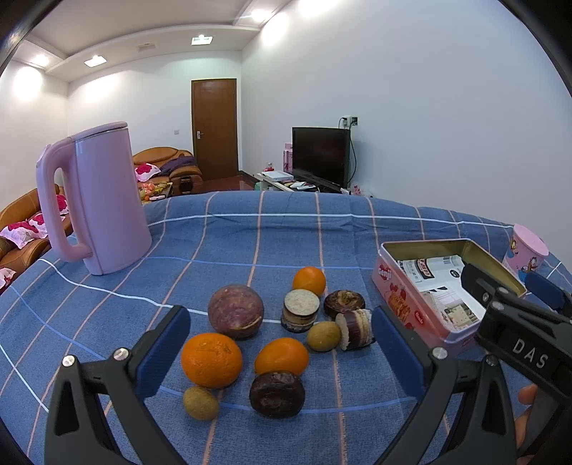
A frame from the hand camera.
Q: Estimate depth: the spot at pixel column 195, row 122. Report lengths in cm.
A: 340.8 cm.
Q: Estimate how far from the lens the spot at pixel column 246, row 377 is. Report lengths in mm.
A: 150 mm.
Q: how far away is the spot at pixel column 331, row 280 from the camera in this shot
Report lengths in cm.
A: 26.0 cm.
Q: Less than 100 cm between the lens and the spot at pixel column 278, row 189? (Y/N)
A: N.
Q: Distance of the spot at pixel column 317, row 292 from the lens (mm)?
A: 221 mm.
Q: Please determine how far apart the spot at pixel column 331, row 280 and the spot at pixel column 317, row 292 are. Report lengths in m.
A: 0.046 m.
